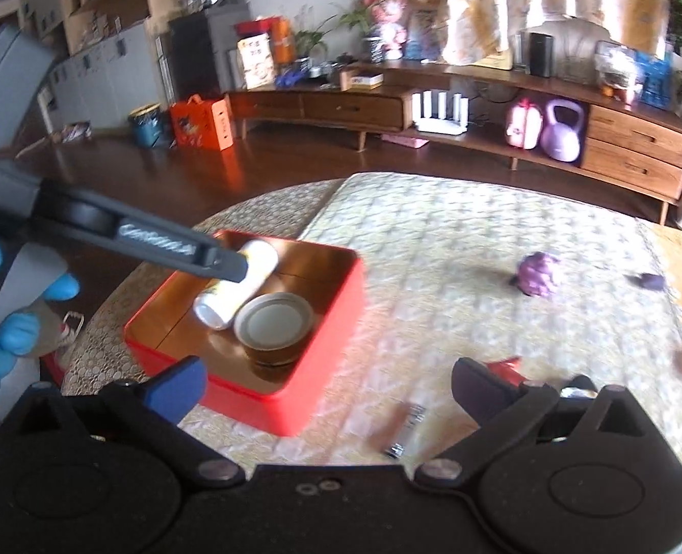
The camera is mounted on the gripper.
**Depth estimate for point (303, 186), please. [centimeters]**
Approx. 64.8 centimeters

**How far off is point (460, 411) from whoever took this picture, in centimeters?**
Approx. 30.0 centimeters

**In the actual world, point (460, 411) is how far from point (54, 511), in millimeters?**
Approx. 311 millimeters

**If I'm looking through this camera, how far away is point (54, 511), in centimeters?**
Approx. 3.6 centimeters

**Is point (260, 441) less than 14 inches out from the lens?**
Yes

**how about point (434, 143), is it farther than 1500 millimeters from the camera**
Yes

